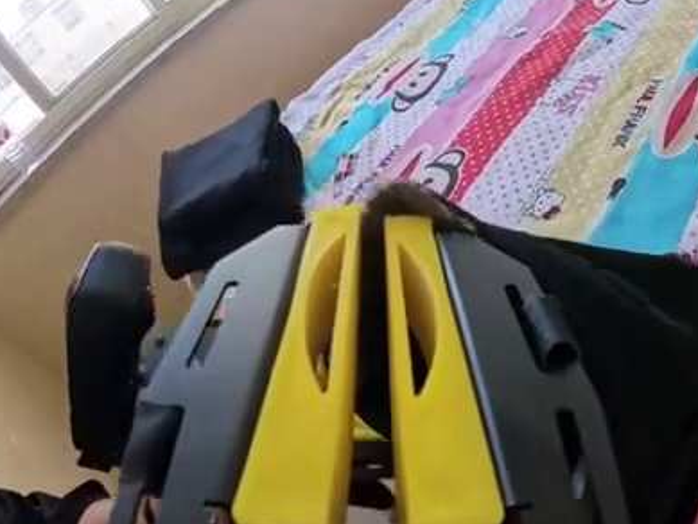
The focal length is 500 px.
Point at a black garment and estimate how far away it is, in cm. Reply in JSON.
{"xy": [221, 191], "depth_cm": 83.4}
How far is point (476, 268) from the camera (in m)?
0.097
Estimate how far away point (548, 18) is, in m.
0.945
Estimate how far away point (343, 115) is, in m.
1.065
